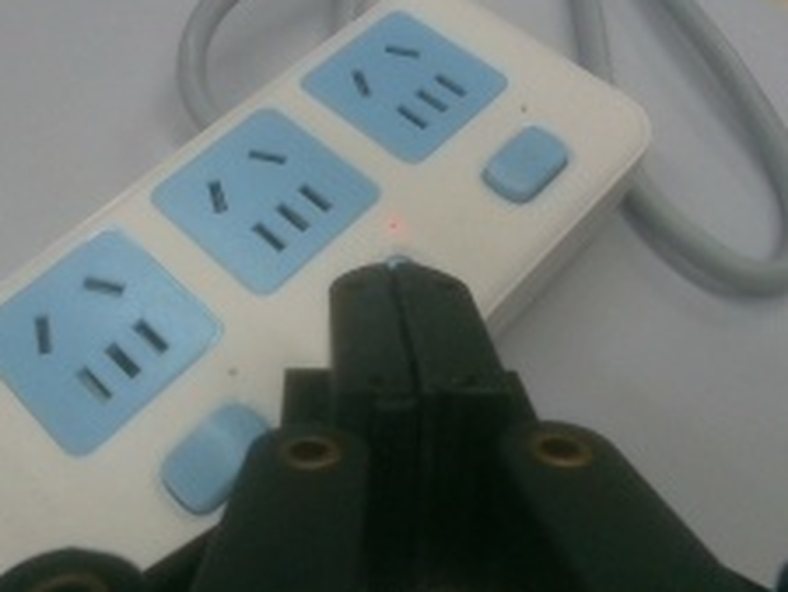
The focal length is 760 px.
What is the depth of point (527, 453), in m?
0.07
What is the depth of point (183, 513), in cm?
12.1
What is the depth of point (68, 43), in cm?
21.6
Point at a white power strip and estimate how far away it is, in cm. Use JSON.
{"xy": [436, 145], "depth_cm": 15.8}
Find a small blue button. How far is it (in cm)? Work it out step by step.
Location: (204, 460)
Opposite edges: (175, 498), (257, 416)
Size in the image = √((257 − 175)² + (498 − 416)²) = 116 px
Real size ≈ 1.8 cm
Depth = focal length × real size / size in the image = 760 × 1.8 / 116 = 11.8 cm
